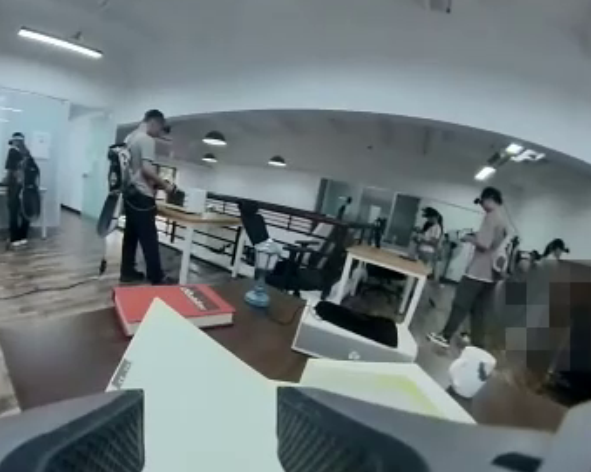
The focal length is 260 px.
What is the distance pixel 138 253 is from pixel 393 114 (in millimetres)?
3000

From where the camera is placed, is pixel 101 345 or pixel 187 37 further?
pixel 187 37

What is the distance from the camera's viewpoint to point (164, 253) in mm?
3474

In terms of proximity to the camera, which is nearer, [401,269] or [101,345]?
[101,345]

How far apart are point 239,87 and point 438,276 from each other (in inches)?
184.84

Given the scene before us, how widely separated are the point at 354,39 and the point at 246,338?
3.21 meters

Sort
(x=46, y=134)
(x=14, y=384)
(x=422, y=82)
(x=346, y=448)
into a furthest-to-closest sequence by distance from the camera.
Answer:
(x=46, y=134) → (x=422, y=82) → (x=14, y=384) → (x=346, y=448)

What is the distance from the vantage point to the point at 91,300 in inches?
66.06

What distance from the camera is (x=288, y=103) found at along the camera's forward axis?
116.23 inches

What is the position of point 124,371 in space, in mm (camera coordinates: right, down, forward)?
(-149, 126, 185)

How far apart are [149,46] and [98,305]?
14.805 feet

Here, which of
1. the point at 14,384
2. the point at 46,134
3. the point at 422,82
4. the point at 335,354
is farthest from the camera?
the point at 46,134

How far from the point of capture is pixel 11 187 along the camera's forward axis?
2.05 meters

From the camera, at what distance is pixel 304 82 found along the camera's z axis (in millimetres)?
2859

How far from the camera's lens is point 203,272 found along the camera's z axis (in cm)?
308.2

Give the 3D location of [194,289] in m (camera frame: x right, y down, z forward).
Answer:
(-0.252, 0.138, 0.622)

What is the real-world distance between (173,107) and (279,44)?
1.88 metres

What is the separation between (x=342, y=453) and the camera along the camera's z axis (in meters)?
0.07

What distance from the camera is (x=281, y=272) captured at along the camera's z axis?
86.97 inches

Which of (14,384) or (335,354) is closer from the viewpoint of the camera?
(14,384)

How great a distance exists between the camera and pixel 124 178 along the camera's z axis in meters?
1.92

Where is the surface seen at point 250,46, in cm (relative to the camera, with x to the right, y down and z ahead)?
(-43.5, -245.9, 301.6)

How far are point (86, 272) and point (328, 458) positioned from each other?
2.97 meters
